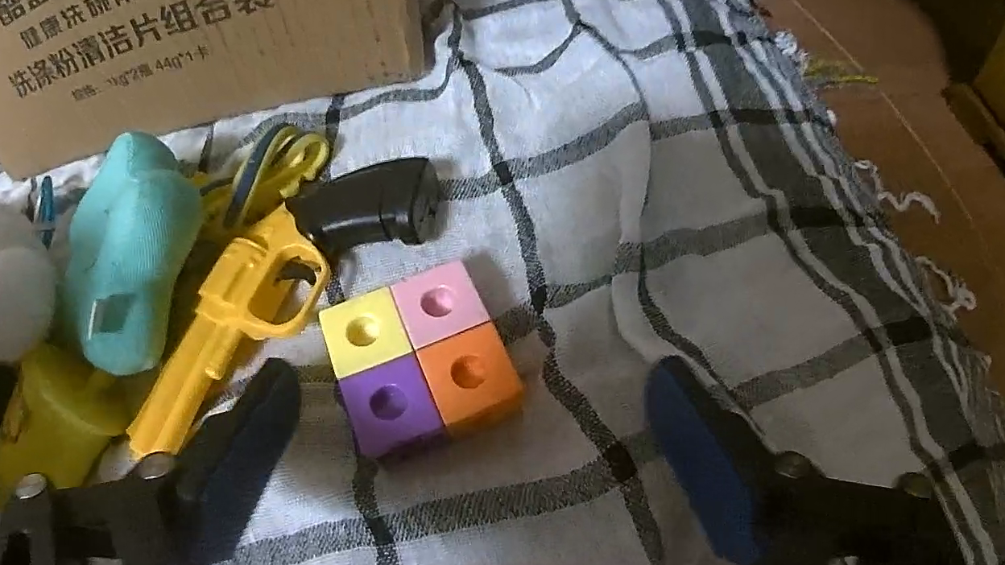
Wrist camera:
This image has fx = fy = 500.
1. Edge to edge, how wide is the four-coloured plastic block cube at (x=423, y=367)?
My estimate is 0.039 m.
2. Could you check which is nearer to the camera, the yellow toy gun at (x=386, y=200) or the four-coloured plastic block cube at (x=423, y=367)?
It looks like the four-coloured plastic block cube is nearer.
3. Determine the distance from the teal plush at (x=136, y=222) to the yellow toy gun at (x=386, y=200).
Somewhere around 0.072 m.
